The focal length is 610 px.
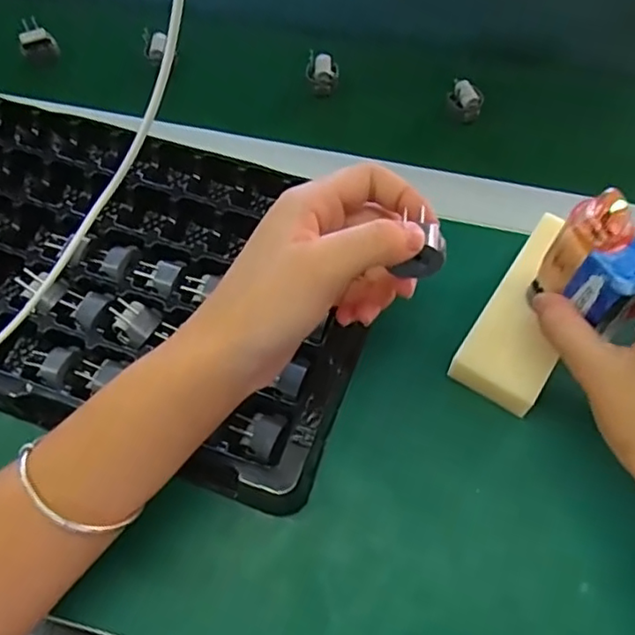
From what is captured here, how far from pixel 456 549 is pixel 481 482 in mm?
39

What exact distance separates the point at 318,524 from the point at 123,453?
0.387 ft

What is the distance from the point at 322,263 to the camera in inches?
10.33

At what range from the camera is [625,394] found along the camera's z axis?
0.284 meters

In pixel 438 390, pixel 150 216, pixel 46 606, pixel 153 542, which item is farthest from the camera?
pixel 150 216

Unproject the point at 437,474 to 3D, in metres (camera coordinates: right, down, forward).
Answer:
(0.067, 0.088, 0.345)

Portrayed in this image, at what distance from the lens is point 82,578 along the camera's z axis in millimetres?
313

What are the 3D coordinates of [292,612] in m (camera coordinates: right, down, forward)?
(-0.013, 0.153, 0.319)

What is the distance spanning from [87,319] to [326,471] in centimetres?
17.1

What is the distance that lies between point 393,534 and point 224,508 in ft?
0.309

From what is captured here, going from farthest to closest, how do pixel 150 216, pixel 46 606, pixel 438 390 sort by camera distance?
pixel 150 216, pixel 438 390, pixel 46 606

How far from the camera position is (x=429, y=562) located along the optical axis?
0.325m

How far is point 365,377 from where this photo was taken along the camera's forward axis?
37.0 cm

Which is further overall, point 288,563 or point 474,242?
point 474,242

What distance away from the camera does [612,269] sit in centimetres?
28.3

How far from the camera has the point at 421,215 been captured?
0.297 metres

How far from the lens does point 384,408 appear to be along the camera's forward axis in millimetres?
361

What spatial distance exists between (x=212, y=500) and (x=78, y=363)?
0.375 ft

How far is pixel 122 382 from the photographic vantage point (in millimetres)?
281

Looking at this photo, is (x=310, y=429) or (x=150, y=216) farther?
(x=150, y=216)

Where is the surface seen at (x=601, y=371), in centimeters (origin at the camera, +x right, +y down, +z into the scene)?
(13.6, 2.6, 29.3)

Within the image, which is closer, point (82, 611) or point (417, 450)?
point (82, 611)
